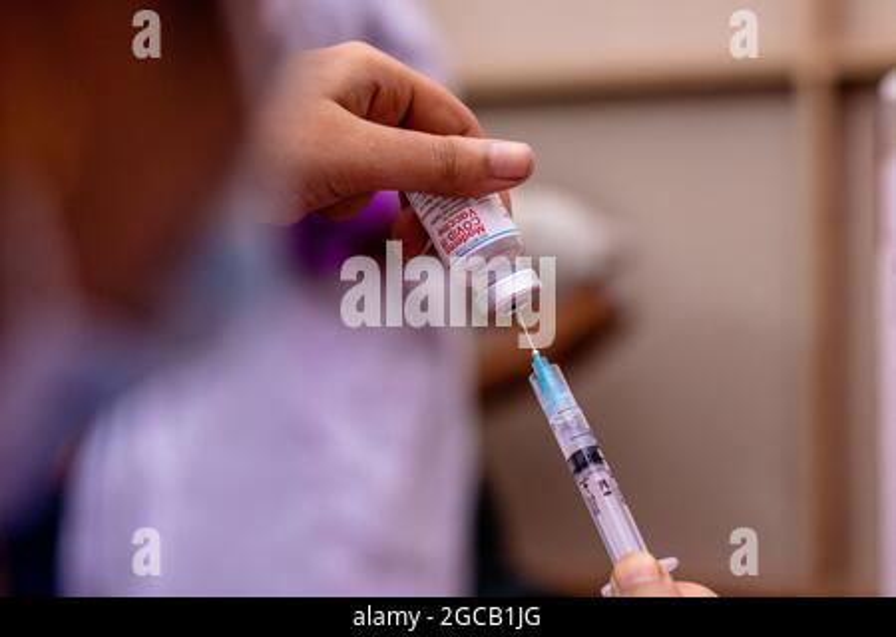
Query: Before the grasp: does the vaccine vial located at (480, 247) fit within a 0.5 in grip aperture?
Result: No
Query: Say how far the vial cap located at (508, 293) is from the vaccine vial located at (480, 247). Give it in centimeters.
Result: Somewhere around 1.7 cm.
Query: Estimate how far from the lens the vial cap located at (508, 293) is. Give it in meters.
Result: Approximately 0.642 m.
